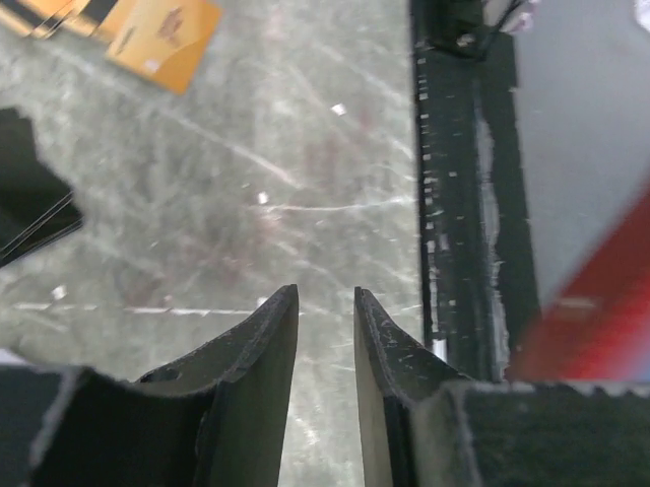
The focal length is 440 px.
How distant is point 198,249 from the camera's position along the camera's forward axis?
11.93 inches

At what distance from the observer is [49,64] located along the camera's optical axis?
295mm

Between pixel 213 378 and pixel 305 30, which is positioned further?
pixel 305 30

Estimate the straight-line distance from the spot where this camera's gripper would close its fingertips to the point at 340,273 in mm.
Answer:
188

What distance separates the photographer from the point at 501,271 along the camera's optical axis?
38.8cm

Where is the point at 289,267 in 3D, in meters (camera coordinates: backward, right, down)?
(-0.323, -0.025, 0.017)

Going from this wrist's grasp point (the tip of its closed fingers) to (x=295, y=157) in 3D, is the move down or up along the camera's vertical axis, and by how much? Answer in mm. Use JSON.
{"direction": "up", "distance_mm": 85}

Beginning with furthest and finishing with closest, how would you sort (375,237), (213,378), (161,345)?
(375,237) > (161,345) > (213,378)

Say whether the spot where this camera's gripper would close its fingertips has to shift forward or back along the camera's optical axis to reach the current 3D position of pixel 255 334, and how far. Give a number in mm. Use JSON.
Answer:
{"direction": "back", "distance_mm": 50}

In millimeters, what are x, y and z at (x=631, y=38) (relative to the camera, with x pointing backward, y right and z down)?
(-572, 415, -279)

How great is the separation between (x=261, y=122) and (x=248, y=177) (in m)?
0.047

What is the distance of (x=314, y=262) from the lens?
0.331 meters

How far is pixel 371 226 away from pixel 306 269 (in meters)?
0.067

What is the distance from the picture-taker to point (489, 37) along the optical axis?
17.52 inches

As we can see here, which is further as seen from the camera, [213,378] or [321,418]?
[321,418]

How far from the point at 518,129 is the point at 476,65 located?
7.8 centimetres

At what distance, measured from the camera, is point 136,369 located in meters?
0.273

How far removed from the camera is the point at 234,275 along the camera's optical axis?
1.010ft

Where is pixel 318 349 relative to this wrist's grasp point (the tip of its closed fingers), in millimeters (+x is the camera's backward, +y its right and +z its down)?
(-168, -5, 58)

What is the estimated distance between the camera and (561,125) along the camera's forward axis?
0.470m

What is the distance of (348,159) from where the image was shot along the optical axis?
363 mm

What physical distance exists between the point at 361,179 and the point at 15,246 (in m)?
0.240

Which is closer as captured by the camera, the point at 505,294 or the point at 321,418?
the point at 321,418

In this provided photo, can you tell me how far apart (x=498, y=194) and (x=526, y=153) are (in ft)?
0.223

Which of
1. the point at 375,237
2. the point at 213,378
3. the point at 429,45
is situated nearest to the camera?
the point at 213,378

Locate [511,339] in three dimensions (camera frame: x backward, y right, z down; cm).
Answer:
(-37.6, 16.3, 8.4)

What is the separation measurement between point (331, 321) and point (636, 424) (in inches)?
11.78
